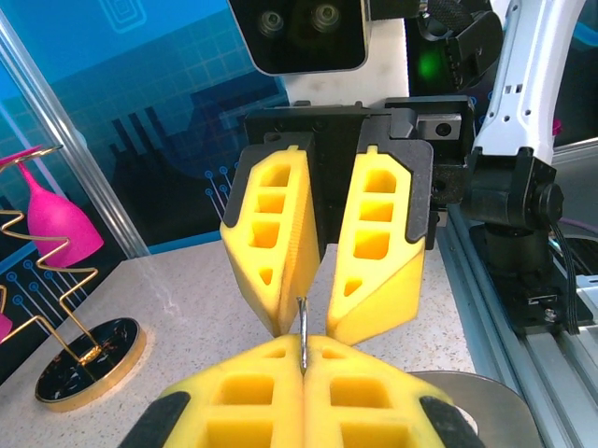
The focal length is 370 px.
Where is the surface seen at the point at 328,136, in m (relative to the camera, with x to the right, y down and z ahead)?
(0.012, -0.035, 0.147)

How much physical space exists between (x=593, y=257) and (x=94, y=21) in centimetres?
86.8

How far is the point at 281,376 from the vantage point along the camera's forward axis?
0.071 metres

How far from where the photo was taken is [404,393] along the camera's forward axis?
2.54 inches

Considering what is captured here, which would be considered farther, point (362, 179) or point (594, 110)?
point (594, 110)

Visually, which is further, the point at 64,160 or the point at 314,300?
the point at 64,160

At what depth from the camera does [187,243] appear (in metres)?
0.872

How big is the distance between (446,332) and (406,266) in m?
0.330

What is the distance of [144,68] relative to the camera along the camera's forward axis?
0.702 meters

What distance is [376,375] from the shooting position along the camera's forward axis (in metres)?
0.071

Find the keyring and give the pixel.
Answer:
[302, 329]

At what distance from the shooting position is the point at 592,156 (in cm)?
59.5

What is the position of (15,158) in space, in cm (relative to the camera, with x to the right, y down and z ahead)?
(-34.0, -7.8, 43.1)

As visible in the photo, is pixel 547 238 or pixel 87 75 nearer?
pixel 547 238

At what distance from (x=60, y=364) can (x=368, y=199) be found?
60.8 centimetres

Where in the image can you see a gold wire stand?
(65,308)

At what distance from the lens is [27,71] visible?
715 mm

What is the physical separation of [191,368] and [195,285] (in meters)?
0.203

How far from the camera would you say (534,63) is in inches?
13.40
